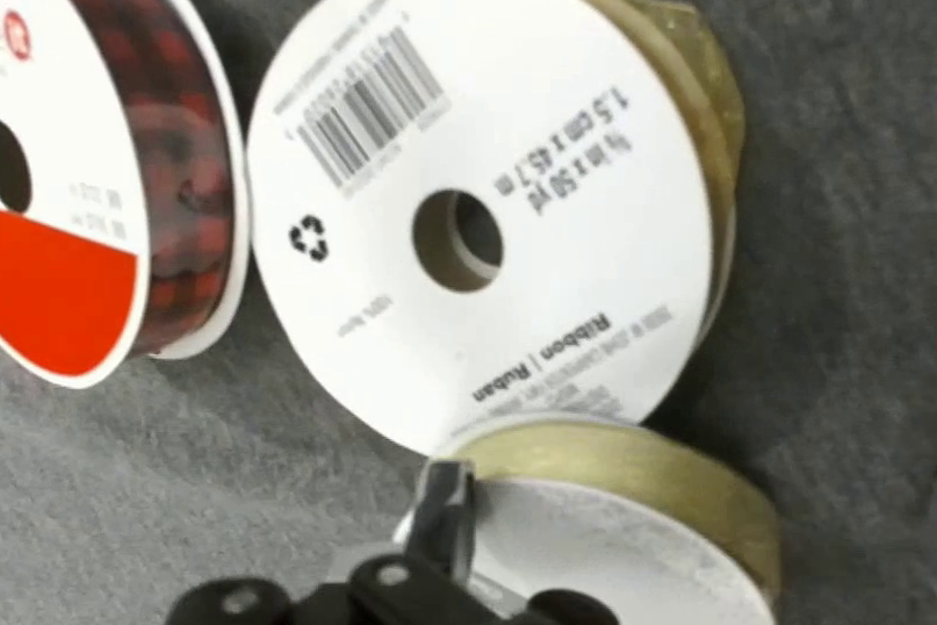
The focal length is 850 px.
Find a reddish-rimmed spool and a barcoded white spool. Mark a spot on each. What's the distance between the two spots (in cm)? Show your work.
Reddish-rimmed spool: pixel (38, 179), depth ~ 16.7 cm
Barcoded white spool: pixel (552, 121), depth ~ 14.1 cm
Offset in the image plane ~ 10.0 cm
Depth offset = 16.7 - 14.1 = 2.6 cm
Straight-line distance = sqrt(offset in the image plane**2 + depth offset**2) = sqrt(10.0**2 + 2.6**2) = 10.3 cm
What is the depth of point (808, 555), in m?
0.178
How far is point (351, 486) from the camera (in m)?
0.219
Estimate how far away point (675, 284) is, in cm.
14.5
